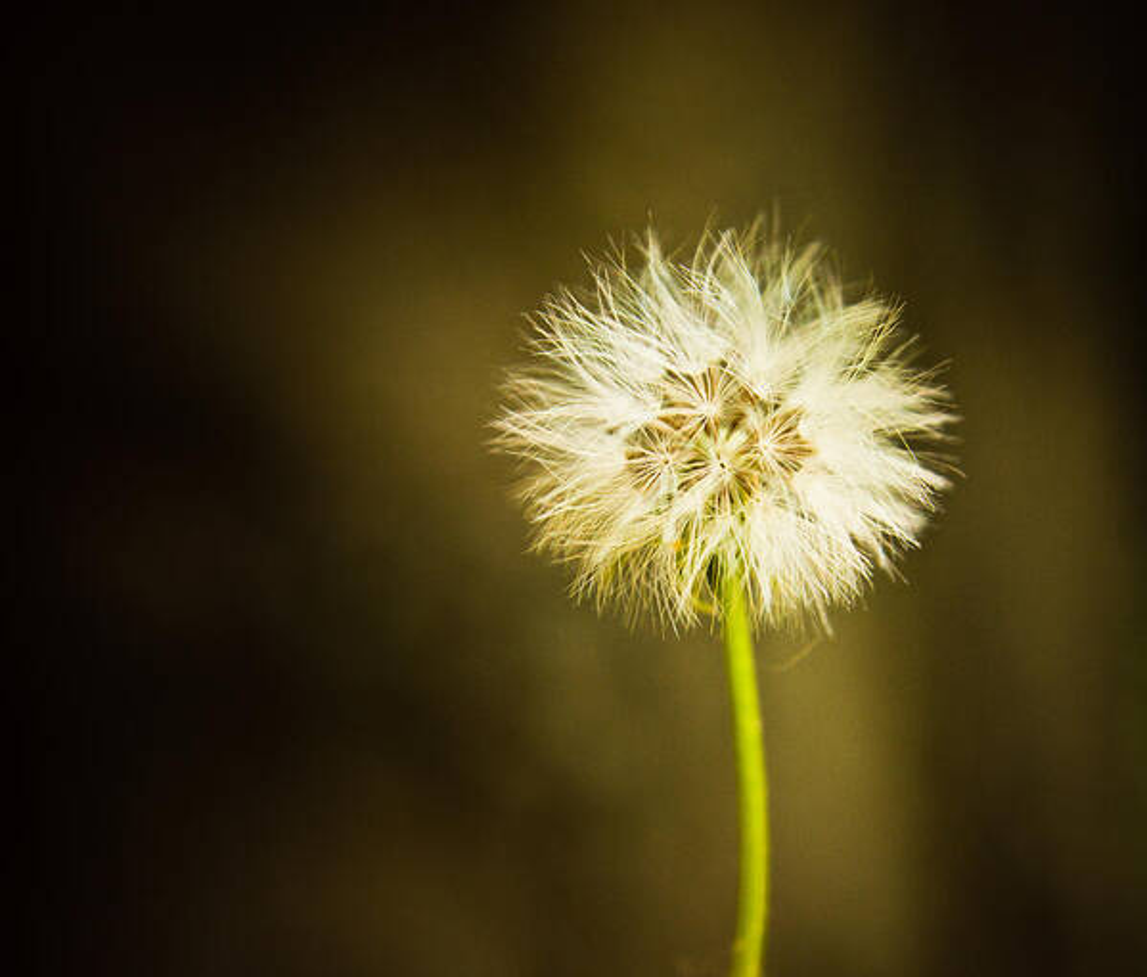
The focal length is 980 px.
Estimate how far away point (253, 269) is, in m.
0.079
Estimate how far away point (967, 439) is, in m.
0.088
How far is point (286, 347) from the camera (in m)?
0.080
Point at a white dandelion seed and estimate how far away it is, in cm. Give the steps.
Location: (722, 431)
Opposite edges: (504, 412), (941, 458)
Span in the image = sqrt((941 - 504)**2 + (458 - 412)**2) = 439 px
Real span ~ 2.9 cm
Distance from the camera = focal length * real span / span in the image = 980 * 2.9 / 439 = 6.5 cm
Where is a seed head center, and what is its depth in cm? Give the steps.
Location: (717, 437)
Opposite edges: (627, 441), (803, 435)
Span in the image = sqrt((803 - 627)**2 + (441 - 435)**2) = 176 px
Real span ~ 1.1 cm
Distance from the camera = focal length * real span / span in the image = 980 * 1.1 / 176 = 6.1 cm
